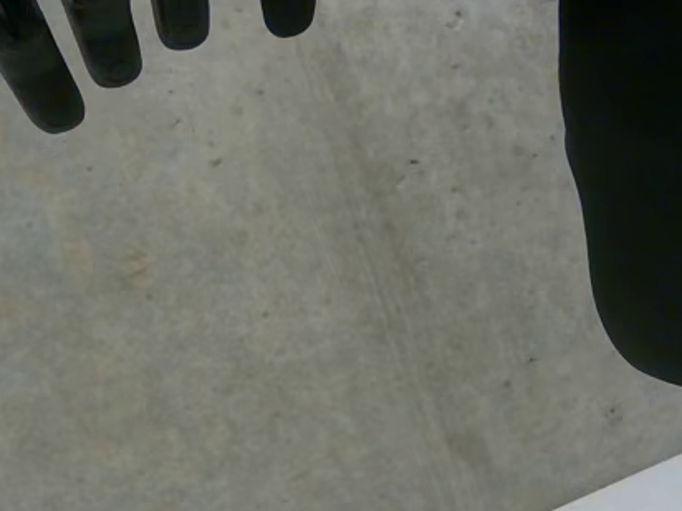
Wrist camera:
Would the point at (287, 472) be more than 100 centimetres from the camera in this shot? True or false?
False.

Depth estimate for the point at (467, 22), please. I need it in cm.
76.5 centimetres.

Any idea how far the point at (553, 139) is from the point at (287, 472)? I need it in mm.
488 millimetres.

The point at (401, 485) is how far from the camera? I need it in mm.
713 millimetres.

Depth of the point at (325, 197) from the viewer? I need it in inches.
28.2 inches.

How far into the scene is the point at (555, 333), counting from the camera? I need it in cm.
76.4 centimetres.

